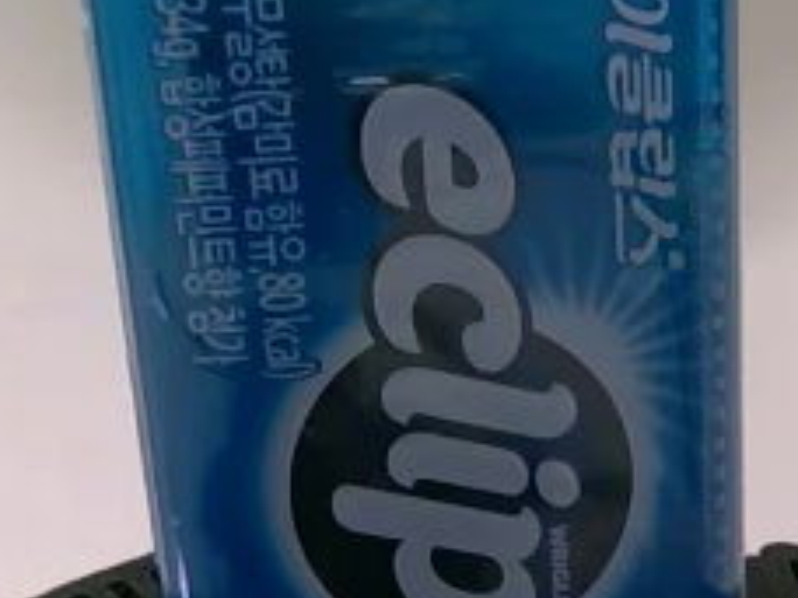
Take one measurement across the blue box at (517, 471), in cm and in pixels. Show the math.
Real size ≈ 3.6 cm
Opposite edges: (153, 477), (738, 468)
Size in pixels = √((738 - 153)² + (477 - 468)²) = 585 px
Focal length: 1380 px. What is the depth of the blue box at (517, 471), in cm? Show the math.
Distance = focal length · real size / size in pixels = 1380 · 3.6 / 585 = 8.5 cm
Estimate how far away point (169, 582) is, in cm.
8.4
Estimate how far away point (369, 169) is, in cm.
7.8
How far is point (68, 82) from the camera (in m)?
0.18
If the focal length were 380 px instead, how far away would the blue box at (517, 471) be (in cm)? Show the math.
Distance = focal length · real size / size in pixels = 380 · 3.6 / 585 = 2.3 cm
